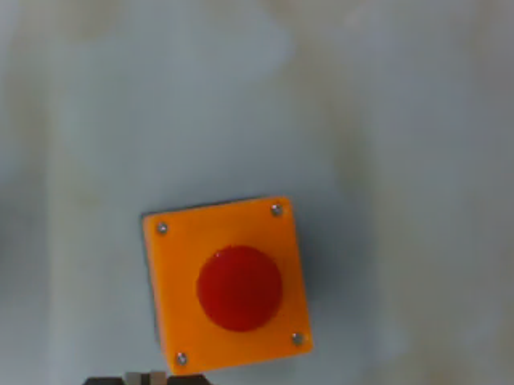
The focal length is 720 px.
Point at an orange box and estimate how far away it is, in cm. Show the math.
Position in the image: (230, 305)
Edges: (215, 205), (239, 364)
Size in the image = √((239 − 215)² + (364 − 205)²) = 161 px
Actual size ≈ 7.1 cm
Distance from the camera = focal length × actual size ÷ size in the image = 720 × 7.1 ÷ 161 = 31.8 cm
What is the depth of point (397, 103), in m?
0.41
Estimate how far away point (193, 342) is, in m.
0.32
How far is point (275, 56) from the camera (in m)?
0.40
